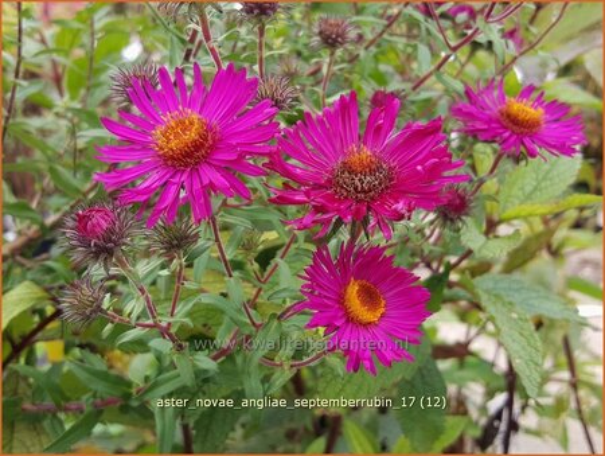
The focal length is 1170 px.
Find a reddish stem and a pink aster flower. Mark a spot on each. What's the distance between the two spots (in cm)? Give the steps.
Reddish stem: at (295, 362), depth ~ 26.0 cm
Pink aster flower: at (362, 167), depth ~ 24.1 cm
Difference across the image ~ 4.4 cm
Depth difference = 26.0 - 24.1 = 1.9 cm
Total distance = sqrt(difference across the image**2 + depth difference**2) = sqrt(4.4**2 + 1.9**2) = 4.8 cm
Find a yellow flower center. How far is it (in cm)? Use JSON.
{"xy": [184, 139], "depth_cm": 24.0}
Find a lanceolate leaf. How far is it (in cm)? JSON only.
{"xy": [516, 339], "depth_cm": 31.1}
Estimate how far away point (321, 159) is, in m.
0.246
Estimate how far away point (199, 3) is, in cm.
24.9
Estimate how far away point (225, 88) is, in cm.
24.0
